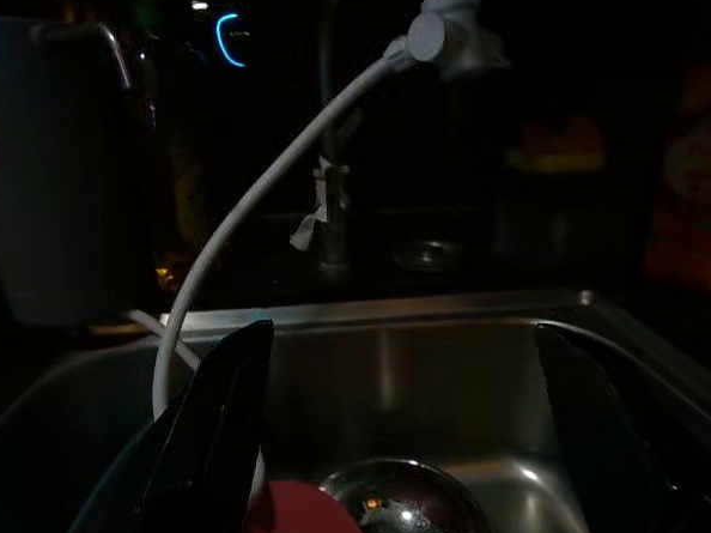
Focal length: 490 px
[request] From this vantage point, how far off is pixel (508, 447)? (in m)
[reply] Pixel (508, 447) appears at a camera distance of 0.496 m.
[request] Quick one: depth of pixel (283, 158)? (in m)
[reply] Measured from the camera, pixel (283, 158) is 0.371 m away.
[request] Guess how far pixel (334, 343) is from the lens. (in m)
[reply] Pixel (334, 343) sits 0.463 m from the camera.
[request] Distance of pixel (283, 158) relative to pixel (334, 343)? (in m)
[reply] In the real scene, pixel (334, 343) and pixel (283, 158) are separated by 0.183 m, point to point.
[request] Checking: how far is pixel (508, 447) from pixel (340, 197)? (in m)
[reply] Pixel (340, 197) lies at a distance from pixel (508, 447) of about 0.306 m.
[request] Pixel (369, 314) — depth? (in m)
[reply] The camera is separated from pixel (369, 314) by 0.473 m.
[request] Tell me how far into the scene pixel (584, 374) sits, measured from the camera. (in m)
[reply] The z-distance from the camera to pixel (584, 374) is 0.086 m.
